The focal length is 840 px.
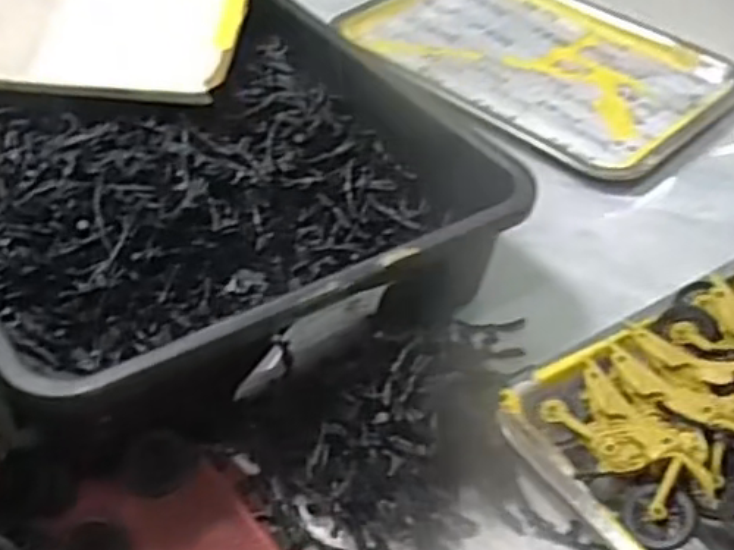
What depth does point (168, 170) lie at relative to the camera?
23.91 inches

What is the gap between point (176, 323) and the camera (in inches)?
21.67

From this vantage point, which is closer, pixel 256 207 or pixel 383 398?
pixel 383 398

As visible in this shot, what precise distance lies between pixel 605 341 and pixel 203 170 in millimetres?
305

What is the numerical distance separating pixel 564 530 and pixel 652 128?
0.460 meters

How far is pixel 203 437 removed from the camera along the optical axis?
48.7 cm

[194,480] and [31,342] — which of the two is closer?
[194,480]

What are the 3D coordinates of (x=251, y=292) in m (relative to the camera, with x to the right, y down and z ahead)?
(-0.084, 0.013, 0.602)

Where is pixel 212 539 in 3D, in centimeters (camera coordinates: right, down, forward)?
(-8.5, 14.6, 44.6)

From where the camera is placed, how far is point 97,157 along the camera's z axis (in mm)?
614

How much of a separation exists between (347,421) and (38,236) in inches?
10.29

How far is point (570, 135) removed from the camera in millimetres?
799

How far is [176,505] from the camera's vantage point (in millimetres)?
460

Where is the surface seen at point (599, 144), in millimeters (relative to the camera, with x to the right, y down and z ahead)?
(207, -116, 799)

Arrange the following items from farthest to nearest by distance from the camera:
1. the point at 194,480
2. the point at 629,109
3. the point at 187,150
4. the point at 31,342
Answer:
the point at 629,109 → the point at 187,150 → the point at 31,342 → the point at 194,480

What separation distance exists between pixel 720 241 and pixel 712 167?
0.101m

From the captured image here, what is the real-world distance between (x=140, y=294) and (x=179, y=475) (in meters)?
0.135

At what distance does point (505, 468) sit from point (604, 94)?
48.1cm

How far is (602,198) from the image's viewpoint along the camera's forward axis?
2.456ft

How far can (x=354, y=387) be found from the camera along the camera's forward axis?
499mm

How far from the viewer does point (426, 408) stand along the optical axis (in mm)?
494

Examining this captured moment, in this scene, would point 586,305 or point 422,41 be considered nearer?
point 586,305

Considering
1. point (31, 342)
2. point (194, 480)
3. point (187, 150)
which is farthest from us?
point (187, 150)
